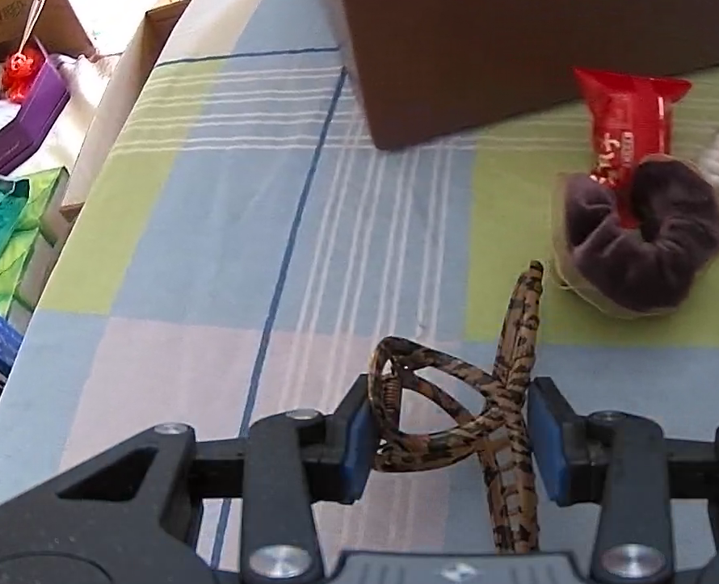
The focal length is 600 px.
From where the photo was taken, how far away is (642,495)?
0.238 ft

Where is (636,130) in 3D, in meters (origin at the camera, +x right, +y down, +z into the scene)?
(0.106, -0.062, 0.208)

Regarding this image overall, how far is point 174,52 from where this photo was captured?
1.141ft

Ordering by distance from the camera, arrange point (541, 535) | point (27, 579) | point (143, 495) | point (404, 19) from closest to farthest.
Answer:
point (27, 579) → point (143, 495) → point (541, 535) → point (404, 19)

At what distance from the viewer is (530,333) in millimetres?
167

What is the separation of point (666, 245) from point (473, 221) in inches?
3.31

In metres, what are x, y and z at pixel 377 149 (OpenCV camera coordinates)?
(0.007, -0.064, 0.264)

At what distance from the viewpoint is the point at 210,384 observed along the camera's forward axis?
220 mm

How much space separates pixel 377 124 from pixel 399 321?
0.290 feet

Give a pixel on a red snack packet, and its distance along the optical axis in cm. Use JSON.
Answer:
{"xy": [632, 118], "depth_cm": 20.8}

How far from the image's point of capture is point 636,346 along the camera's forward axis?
0.193 m

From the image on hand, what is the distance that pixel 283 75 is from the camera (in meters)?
0.312

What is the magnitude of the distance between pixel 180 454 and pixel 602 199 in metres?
0.151

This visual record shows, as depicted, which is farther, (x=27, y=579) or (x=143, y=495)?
(x=143, y=495)

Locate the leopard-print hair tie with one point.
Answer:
(462,417)

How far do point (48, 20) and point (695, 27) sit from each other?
105.8 centimetres

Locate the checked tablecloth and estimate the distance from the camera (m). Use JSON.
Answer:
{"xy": [228, 231], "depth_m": 0.259}

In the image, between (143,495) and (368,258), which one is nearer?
(143,495)

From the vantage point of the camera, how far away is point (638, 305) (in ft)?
0.566

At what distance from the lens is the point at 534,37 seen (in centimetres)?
22.5
